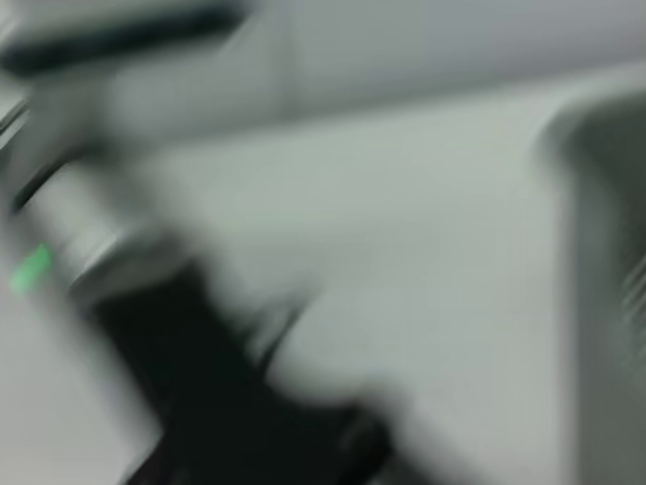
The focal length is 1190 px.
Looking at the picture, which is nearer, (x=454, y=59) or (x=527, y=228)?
(x=527, y=228)

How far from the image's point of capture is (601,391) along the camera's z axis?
44.5 centimetres

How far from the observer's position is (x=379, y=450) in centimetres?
40.9

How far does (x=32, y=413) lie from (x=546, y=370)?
25.3 cm

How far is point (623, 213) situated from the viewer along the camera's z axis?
49.0cm

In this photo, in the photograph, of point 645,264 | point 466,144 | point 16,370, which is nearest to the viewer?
point 645,264

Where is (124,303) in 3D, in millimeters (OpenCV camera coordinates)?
(-70, 22, 418)

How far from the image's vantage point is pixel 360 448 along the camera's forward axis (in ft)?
1.324

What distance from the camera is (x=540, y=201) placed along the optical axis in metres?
0.699

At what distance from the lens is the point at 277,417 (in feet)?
1.324

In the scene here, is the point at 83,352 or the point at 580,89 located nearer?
the point at 83,352

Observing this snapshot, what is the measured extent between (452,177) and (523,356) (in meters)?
0.162

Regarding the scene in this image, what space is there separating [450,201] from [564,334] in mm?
130

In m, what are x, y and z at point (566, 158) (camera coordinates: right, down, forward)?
(0.082, -0.029, 0.408)

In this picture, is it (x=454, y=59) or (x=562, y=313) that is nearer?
(x=562, y=313)

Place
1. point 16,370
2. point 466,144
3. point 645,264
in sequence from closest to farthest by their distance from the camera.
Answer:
point 645,264
point 16,370
point 466,144

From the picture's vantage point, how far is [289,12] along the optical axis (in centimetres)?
79.9

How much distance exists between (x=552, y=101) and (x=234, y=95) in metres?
0.216

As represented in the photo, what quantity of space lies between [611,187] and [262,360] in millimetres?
161

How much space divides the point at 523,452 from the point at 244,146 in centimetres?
31.1

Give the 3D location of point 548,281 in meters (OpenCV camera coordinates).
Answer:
(0.119, 0.020, 0.639)

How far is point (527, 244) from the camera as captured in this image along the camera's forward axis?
66.6 cm

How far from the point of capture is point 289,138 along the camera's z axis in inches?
30.59
